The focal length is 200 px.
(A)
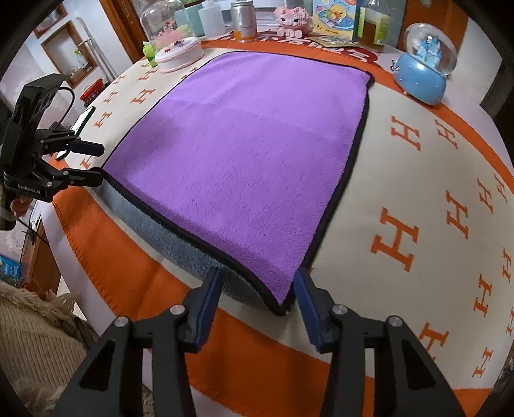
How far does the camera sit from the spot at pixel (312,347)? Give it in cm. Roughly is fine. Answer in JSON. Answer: {"result_cm": 12}
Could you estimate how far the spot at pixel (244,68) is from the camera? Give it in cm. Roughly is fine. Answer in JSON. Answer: {"result_cm": 24}
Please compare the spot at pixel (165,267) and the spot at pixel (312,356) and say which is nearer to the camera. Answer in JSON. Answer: {"result": "spot at pixel (312,356)"}
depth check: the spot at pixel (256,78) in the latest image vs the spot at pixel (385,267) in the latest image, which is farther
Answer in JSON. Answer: {"result": "spot at pixel (256,78) in the latest image"}
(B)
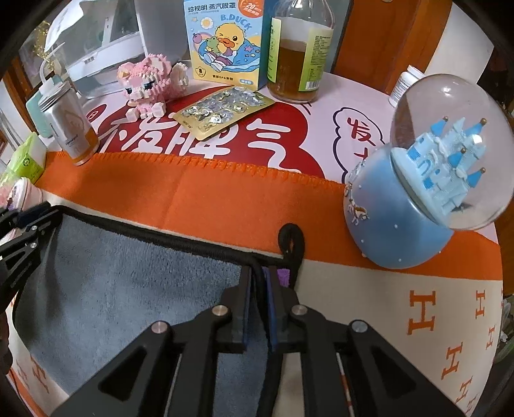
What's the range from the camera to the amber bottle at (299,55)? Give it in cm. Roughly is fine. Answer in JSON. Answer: {"result_cm": 16}
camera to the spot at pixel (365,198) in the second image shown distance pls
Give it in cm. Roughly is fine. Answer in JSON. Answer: {"result_cm": 12}
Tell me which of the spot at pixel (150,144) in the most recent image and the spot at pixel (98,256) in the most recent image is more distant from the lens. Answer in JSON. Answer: {"result": "spot at pixel (150,144) in the most recent image"}
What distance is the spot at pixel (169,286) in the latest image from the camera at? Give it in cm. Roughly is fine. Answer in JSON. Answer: {"result_cm": 12}
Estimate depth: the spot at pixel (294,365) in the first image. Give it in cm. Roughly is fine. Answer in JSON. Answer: {"result_cm": 12}
